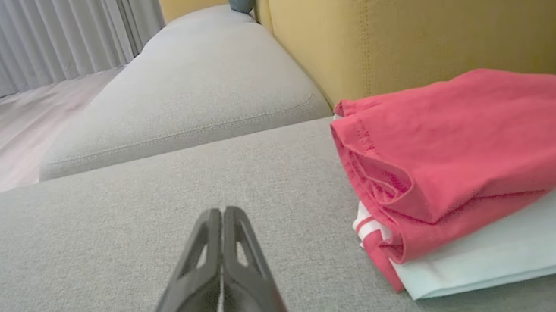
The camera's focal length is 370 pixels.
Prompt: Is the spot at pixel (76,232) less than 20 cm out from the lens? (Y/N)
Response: N.

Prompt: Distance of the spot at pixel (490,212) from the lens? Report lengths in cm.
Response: 19.9 cm.

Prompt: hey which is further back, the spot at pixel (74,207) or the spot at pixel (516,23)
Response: The spot at pixel (516,23).

